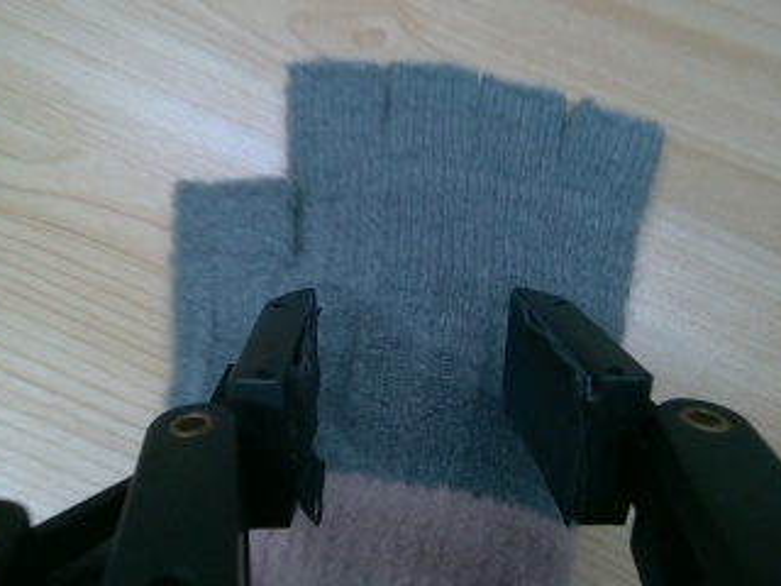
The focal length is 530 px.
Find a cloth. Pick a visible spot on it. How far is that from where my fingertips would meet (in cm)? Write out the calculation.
Where the fingertips would meet: pixel (409, 323), depth ≈ 11.2 cm
Cloth: pixel (460, 194), depth ≈ 13.8 cm
Forward = object depth − fingertip depth = 13.8 − 11.2 = 2.6 cm
Right of the fingertips ≈ 1.5 cm
Down from the fingertips ≈ -3.2 cm
Total distance = √(forward² + right² + down²) = √(2.6² + 1.5² + (-3.2)²) = 4.4 cm
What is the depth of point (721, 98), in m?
0.15
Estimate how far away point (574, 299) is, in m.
0.13
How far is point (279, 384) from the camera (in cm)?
6.9
